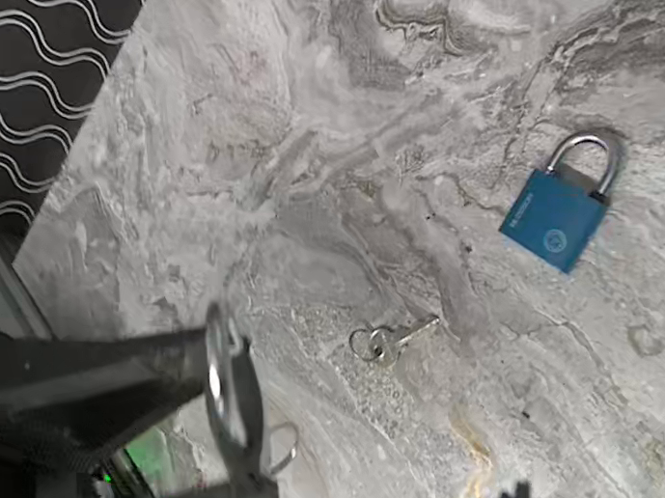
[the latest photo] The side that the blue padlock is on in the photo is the right.
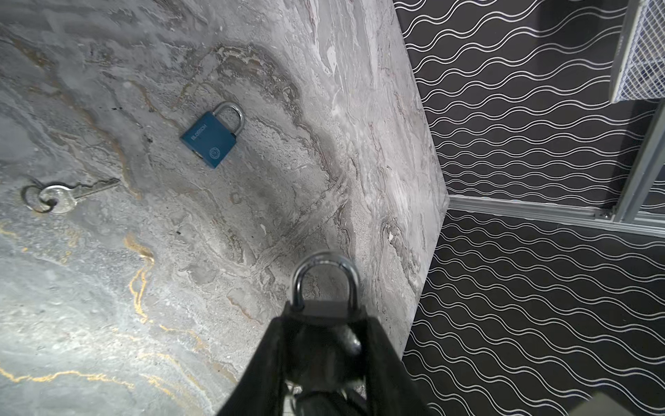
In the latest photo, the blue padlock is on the left.
